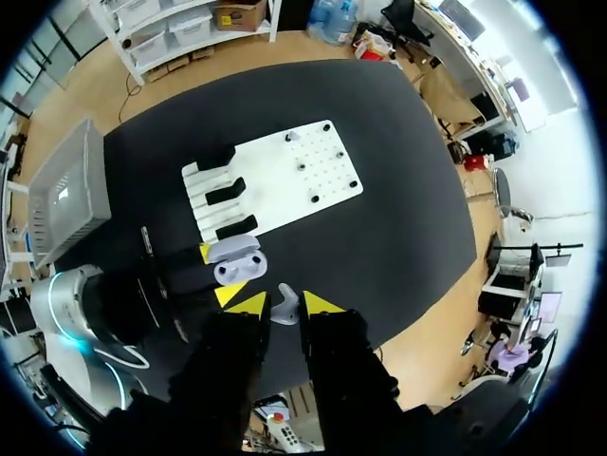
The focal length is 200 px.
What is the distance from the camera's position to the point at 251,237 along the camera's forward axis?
0.547 ft

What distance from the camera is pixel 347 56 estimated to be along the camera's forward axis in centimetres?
125.3

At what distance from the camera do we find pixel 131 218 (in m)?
0.293

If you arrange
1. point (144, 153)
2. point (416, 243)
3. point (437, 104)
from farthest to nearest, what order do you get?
point (437, 104) → point (416, 243) → point (144, 153)

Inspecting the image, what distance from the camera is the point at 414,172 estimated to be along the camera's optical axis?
1.275 feet

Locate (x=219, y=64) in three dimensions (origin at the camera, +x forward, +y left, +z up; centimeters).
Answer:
(110.0, 54.6, 119.4)

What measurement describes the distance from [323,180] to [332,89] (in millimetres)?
224

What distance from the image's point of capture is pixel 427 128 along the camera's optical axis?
0.413 meters

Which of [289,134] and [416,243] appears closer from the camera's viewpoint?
[289,134]

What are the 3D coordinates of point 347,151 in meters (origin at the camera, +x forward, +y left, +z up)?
(0.362, -0.108, 0.135)

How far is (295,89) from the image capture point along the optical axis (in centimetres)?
35.5

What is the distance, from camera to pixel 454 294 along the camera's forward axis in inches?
47.82

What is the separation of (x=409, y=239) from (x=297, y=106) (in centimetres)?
35.7

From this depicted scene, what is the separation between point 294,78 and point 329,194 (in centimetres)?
27.2

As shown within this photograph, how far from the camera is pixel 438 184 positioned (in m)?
0.402

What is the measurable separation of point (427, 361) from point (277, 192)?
193.0cm

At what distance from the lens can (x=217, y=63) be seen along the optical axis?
1098 mm

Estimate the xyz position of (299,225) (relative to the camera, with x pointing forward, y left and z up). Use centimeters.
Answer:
(33.8, -1.3, -0.7)

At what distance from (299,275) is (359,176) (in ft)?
0.709

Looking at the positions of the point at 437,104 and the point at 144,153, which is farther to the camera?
the point at 437,104

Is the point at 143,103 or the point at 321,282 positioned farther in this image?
the point at 143,103

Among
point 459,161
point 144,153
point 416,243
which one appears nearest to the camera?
point 144,153

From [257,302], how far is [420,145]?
51.0cm
